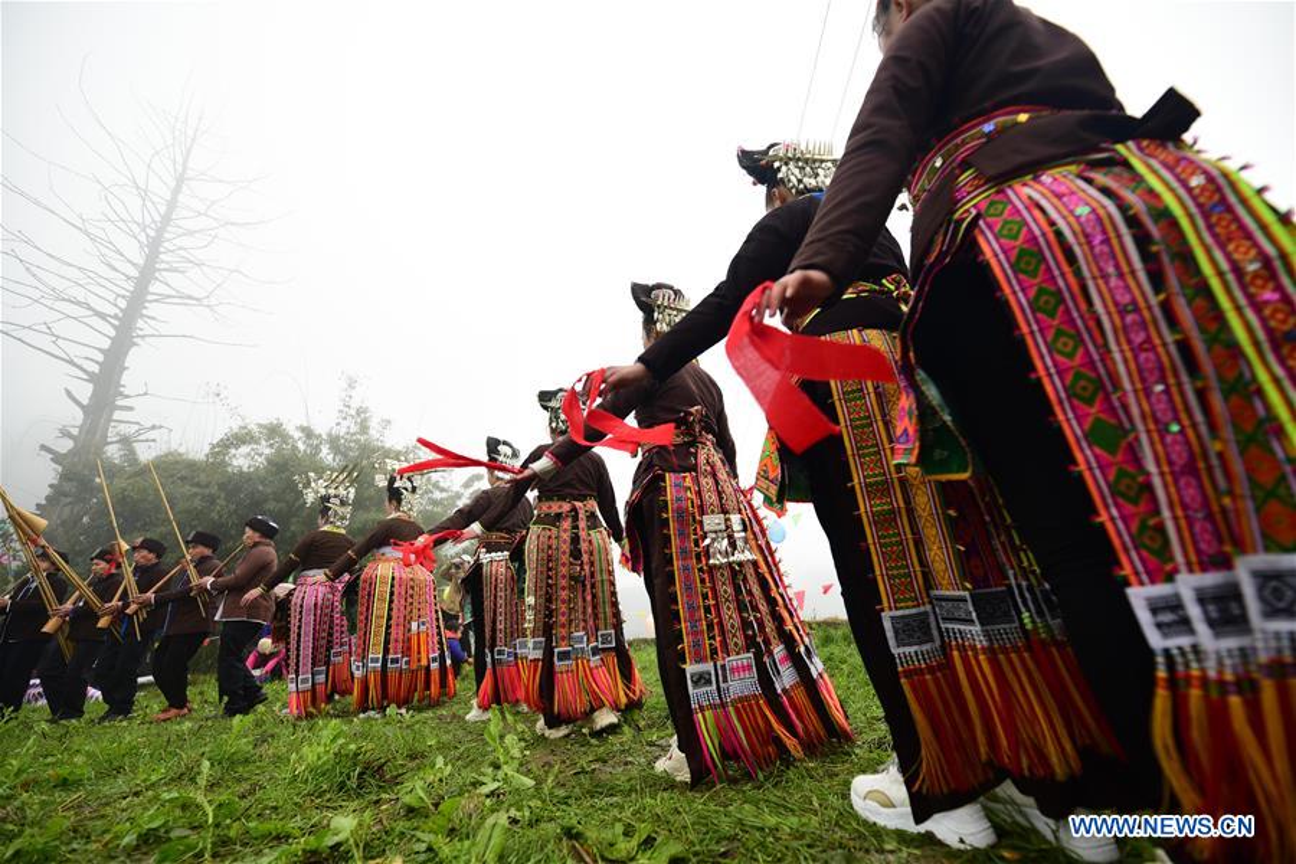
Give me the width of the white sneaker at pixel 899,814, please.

Approx. 92 mm

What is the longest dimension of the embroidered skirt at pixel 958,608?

Approx. 765 mm

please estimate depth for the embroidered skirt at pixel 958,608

Approx. 1027 mm

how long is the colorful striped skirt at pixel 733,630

Approx. 817 mm

